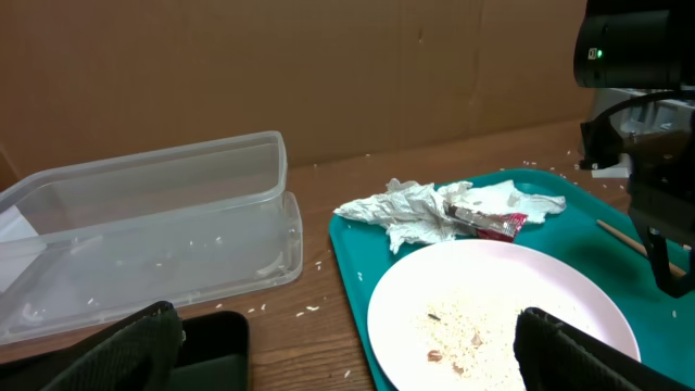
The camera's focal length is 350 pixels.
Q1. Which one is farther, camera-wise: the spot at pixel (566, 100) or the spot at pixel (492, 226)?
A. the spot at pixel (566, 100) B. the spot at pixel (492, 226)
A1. A

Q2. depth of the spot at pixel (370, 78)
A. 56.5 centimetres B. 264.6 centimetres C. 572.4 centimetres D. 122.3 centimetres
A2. A

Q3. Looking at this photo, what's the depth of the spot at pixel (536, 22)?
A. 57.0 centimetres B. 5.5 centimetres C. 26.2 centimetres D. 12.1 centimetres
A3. A

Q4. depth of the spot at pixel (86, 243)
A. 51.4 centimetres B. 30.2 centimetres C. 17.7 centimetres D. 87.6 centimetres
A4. B

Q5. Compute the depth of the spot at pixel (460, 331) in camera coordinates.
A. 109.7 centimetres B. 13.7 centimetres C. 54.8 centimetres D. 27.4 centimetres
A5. D

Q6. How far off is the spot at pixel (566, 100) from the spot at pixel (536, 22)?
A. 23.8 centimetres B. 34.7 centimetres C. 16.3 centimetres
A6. C

